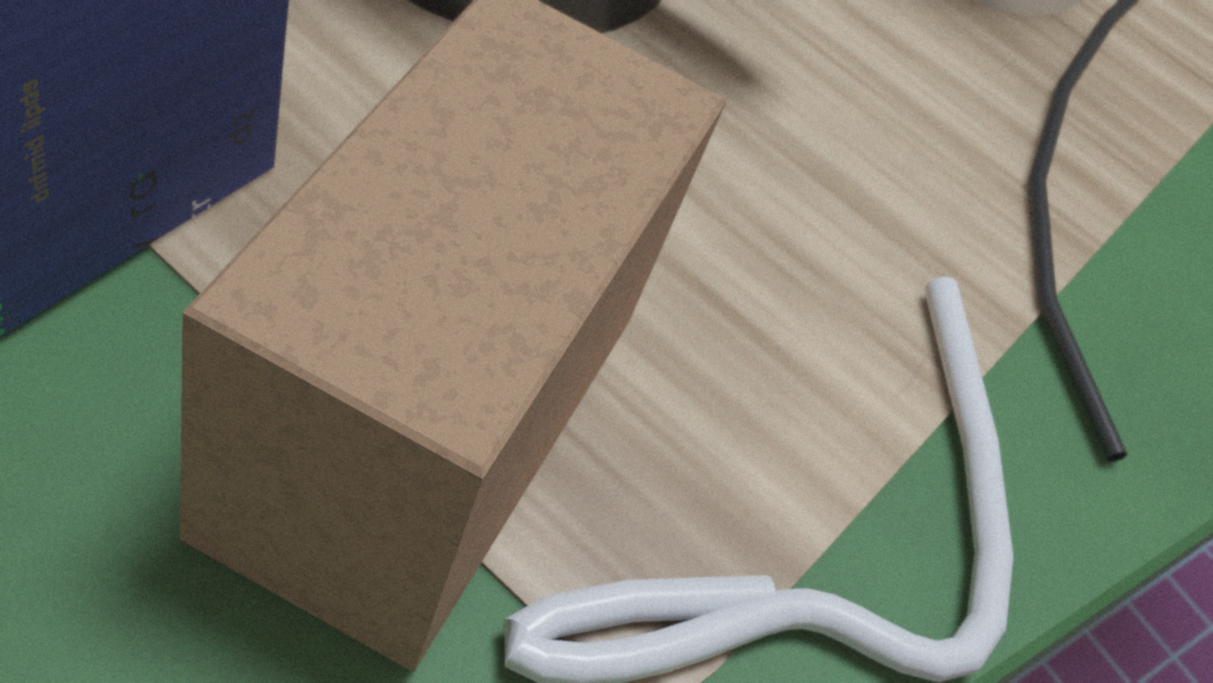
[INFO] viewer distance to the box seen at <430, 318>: 16 centimetres
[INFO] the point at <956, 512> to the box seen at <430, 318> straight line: 12 centimetres
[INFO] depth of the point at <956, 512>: 24 centimetres
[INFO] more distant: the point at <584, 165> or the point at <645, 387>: the point at <645, 387>
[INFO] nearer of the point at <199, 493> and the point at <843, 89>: the point at <199, 493>
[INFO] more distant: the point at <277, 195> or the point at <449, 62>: the point at <277, 195>
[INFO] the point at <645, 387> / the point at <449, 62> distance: 7 centimetres
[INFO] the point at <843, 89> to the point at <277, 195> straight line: 13 centimetres
